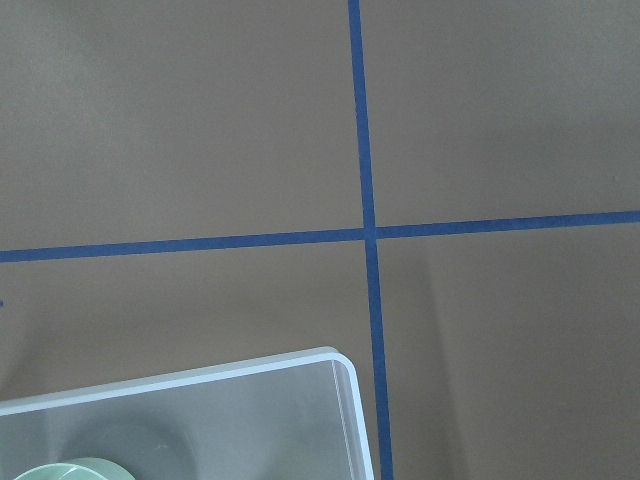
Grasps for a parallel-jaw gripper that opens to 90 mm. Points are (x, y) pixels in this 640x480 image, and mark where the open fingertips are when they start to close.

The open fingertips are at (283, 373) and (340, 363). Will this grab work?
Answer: No

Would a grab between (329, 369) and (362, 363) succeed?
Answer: No

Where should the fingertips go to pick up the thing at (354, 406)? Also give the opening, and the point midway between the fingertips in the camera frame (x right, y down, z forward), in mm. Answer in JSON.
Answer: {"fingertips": [[335, 402], [373, 396]], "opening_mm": 31, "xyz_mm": [28, 127, 375]}

